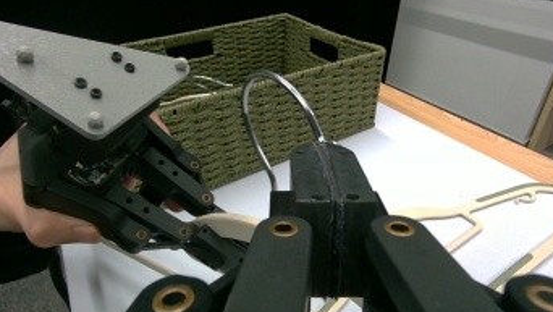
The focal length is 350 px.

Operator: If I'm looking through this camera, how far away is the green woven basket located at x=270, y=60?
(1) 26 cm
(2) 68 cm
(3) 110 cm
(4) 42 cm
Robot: 2
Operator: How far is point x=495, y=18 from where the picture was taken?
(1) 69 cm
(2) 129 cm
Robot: 2
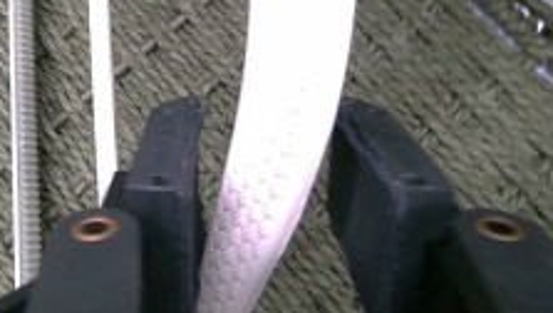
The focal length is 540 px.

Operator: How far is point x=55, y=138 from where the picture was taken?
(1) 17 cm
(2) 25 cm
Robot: 1
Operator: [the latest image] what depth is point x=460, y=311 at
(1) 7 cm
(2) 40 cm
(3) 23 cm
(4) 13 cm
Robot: 1
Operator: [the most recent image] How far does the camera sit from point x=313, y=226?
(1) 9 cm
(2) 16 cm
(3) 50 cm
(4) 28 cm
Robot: 2
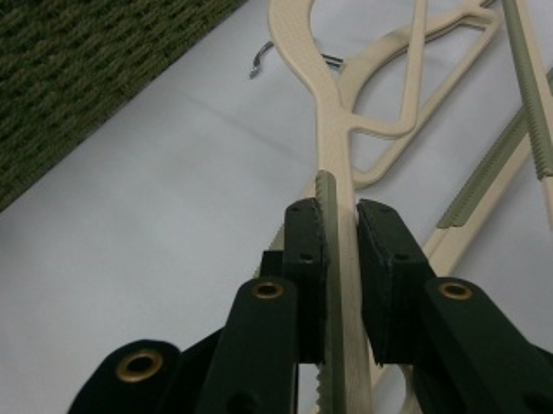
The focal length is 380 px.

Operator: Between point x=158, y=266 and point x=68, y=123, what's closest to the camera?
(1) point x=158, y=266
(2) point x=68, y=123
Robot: 1
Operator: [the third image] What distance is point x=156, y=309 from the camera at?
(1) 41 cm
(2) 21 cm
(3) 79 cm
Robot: 2
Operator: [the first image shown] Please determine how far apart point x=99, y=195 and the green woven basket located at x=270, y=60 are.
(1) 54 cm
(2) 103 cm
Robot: 1
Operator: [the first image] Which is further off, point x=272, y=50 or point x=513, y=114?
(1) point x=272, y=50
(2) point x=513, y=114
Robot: 2
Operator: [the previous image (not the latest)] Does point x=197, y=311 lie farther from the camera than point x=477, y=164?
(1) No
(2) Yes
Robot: 1
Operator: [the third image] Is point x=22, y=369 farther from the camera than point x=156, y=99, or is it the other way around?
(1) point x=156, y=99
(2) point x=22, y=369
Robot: 1
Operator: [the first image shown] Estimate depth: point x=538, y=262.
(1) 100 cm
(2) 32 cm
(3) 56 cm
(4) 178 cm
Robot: 2
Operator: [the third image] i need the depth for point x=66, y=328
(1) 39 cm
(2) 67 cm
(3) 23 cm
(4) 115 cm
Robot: 3
